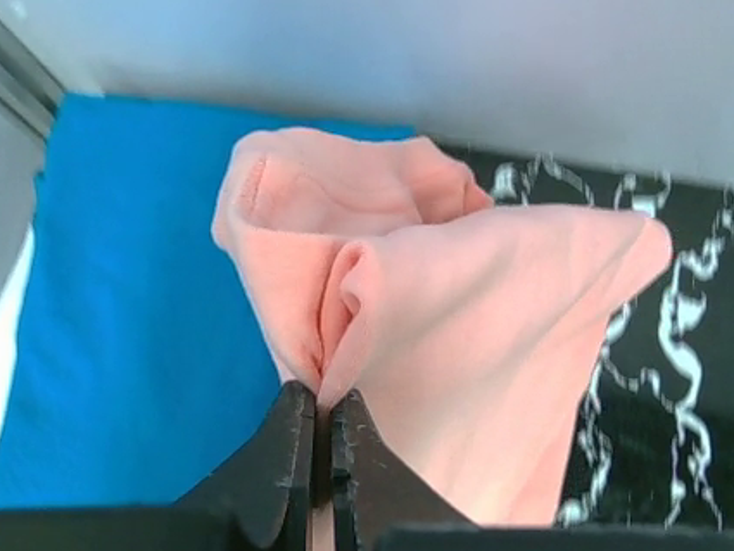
Q1. If you stretched a string from the point at (158, 99) straight to the point at (567, 182), how long would it be?
(A) 0.711 m (B) 1.211 m (C) 0.245 m (D) 0.418 m
A1. C

Q2. How far is the point at (6, 310) from me, looking through this camera?
(A) 0.380 m (B) 0.797 m
A2. A

Q3. For the log: distance between the point at (301, 481) and the point at (230, 394)?
(A) 0.244 m (B) 0.107 m (C) 0.161 m
A3. A

Q4. depth of the point at (567, 182)
(A) 0.206 m (B) 0.409 m
A4. B

Q5. camera to the point at (358, 71) distance pls
(A) 0.184 m (B) 0.361 m
A5. B

Q6. What's the as-the-crow-flies distance from the point at (6, 310) to the point at (413, 517)?
(A) 0.250 m (B) 0.372 m
A6. B

Q7. I need to know which is nearer the camera, the point at (301, 481) or the point at (230, 394).
(A) the point at (230, 394) (B) the point at (301, 481)
A7. B

